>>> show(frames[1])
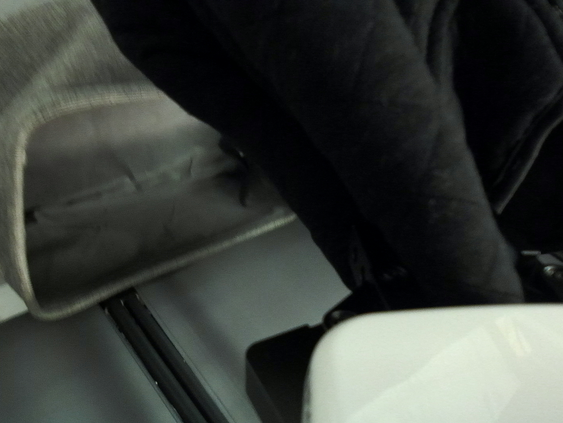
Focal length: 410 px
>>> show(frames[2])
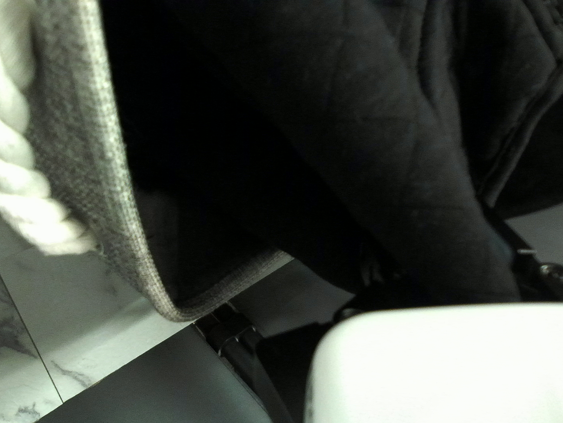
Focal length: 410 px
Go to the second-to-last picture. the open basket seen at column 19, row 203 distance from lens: 0.225 meters.
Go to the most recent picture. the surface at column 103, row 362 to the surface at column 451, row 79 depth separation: 0.166 meters.
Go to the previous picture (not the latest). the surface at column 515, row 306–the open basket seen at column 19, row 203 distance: 0.241 meters.
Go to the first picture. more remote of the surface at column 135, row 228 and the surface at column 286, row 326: The surface at column 286, row 326.
